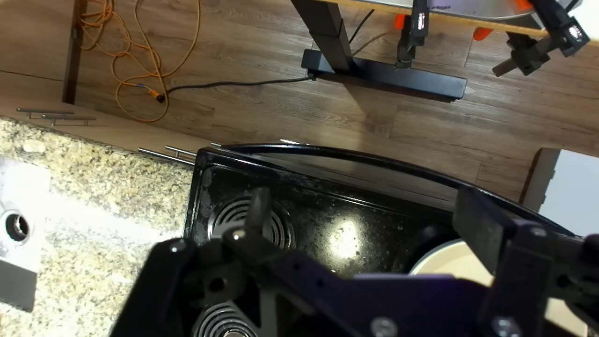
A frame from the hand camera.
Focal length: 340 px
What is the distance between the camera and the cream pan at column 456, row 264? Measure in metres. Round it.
roughly 0.61 m
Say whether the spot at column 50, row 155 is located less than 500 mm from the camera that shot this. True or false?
false
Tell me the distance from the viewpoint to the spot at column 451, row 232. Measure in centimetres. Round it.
roughly 64 cm
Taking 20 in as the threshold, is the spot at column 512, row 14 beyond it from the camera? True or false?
true
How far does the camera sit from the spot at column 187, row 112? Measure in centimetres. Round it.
roughly 178 cm
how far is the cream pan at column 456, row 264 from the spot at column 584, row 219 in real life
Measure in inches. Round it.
roughly 39 in
